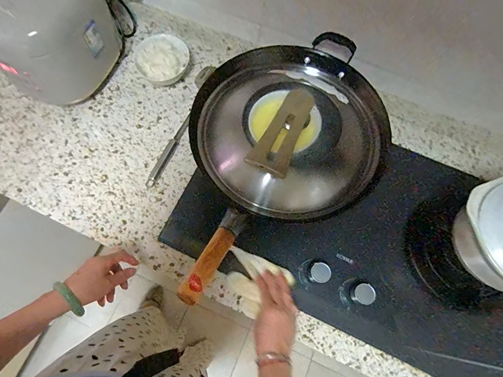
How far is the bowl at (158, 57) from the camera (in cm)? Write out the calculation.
Opposite edges: (134, 60), (190, 60)
Physical span ≈ 13.9 cm
Span in the image = 190 - 134 = 56 px
Focal length ≈ 290 px
Distance from the camera = focal length * physical span / span in the image = 290 * 13.9 / 56 = 72.0 cm
